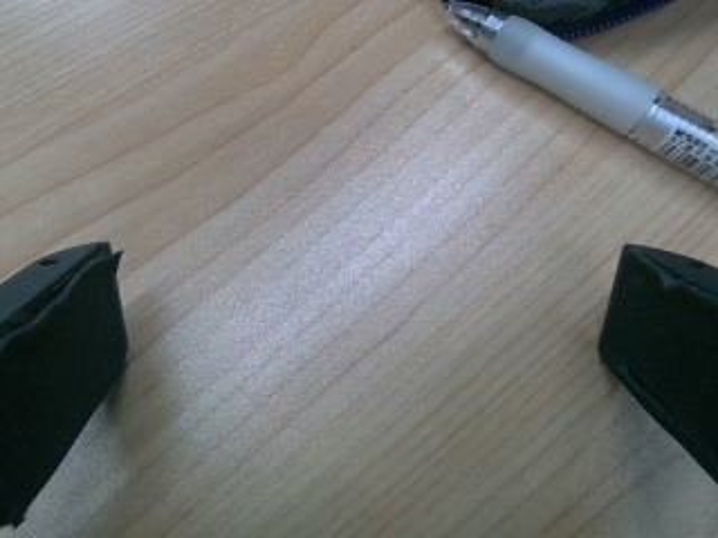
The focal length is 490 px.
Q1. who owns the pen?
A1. Can't tell from the photo

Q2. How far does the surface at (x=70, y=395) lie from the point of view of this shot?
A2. around 0.068 m

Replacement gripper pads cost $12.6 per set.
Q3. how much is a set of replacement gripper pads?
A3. $12.6

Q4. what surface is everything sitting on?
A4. A light wood-grain surface

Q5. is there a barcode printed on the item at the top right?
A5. Yes, there's a barcode

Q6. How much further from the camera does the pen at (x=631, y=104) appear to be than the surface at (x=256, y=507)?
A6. around 0.030 m

